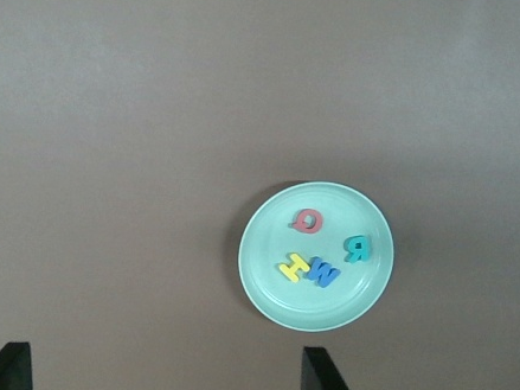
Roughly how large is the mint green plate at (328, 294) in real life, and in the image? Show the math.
Real size ≈ 19.9 cm
Edge pixels: (261, 311), (371, 201)
Apparent size = √((371 - 261)² + (311 - 201)²) = 156 px
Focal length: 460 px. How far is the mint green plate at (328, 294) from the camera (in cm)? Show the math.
Depth = focal length · real size / apparent size = 460 · 19.9 / 156 = 58.7 cm
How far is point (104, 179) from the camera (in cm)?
59.4
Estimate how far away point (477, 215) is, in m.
0.603
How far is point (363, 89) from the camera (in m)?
0.575
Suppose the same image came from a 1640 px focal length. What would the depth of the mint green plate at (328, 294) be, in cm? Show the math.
Depth = focal length · real size / apparent size = 1640 · 19.9 / 156 = 209.2 cm
